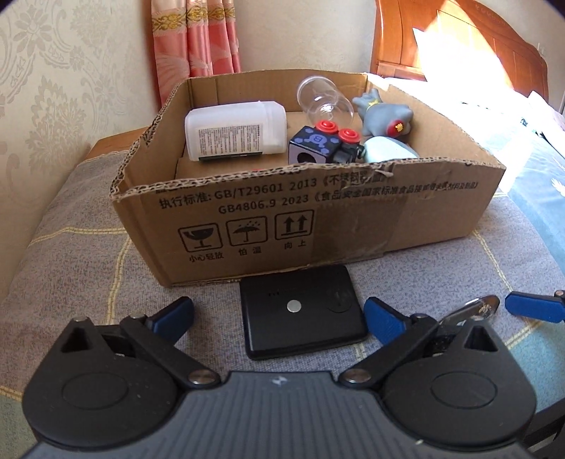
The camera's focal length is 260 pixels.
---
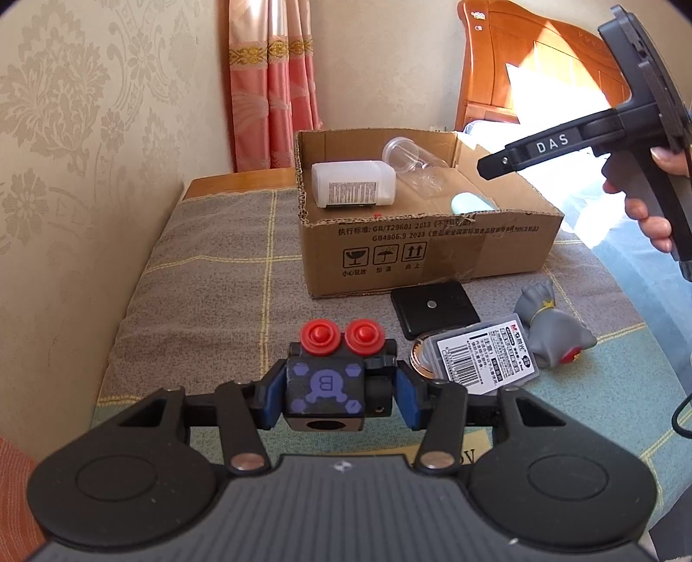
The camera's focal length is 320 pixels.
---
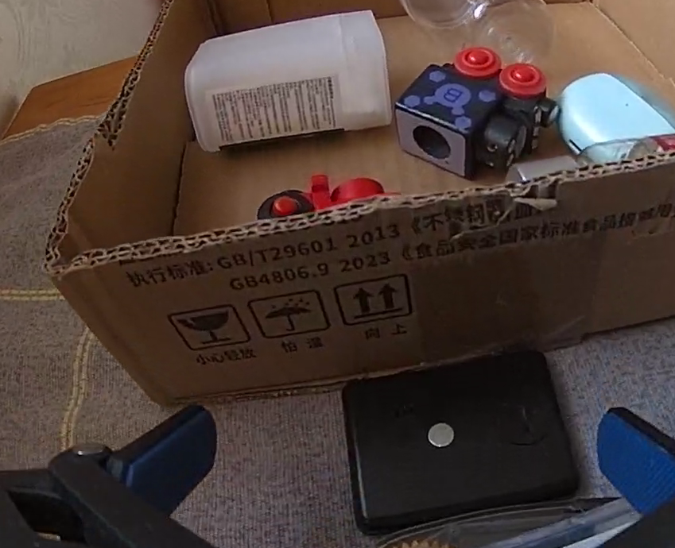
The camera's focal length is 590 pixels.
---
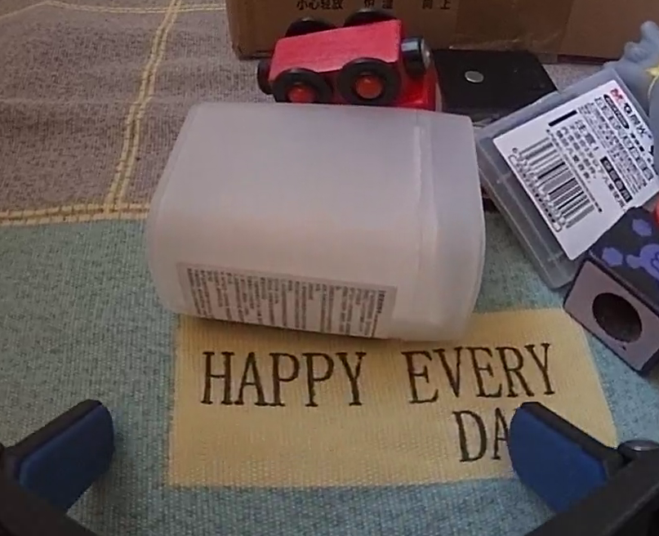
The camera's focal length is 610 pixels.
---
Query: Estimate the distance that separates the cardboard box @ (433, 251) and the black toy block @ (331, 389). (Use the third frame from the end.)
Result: 17cm
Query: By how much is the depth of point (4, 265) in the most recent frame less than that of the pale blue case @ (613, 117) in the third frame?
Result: 3cm
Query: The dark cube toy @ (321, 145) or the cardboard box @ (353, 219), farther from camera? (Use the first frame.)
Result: the dark cube toy
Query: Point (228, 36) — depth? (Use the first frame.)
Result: 73cm
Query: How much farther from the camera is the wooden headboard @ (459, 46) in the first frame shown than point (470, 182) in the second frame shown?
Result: 44cm
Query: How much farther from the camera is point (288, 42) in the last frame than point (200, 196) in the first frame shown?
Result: 8cm
